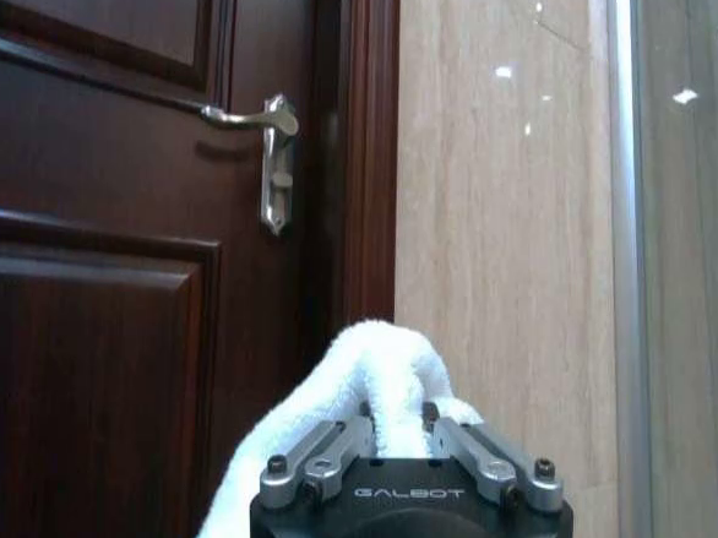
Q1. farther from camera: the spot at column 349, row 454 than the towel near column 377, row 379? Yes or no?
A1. No.

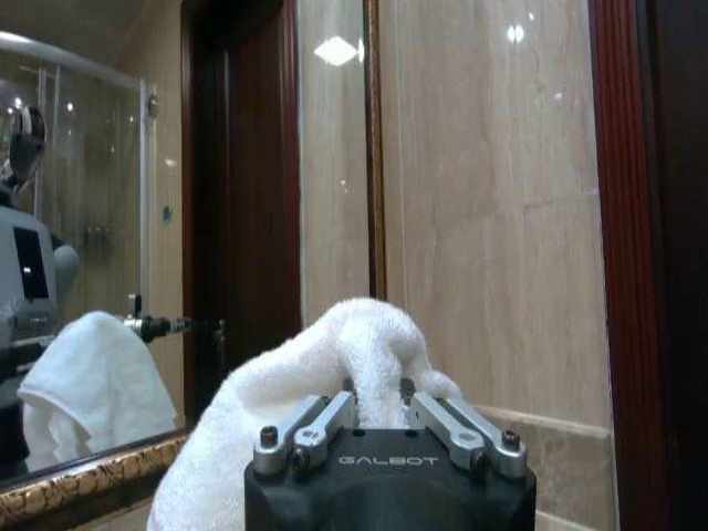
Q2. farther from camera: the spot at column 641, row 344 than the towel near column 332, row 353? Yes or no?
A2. Yes.

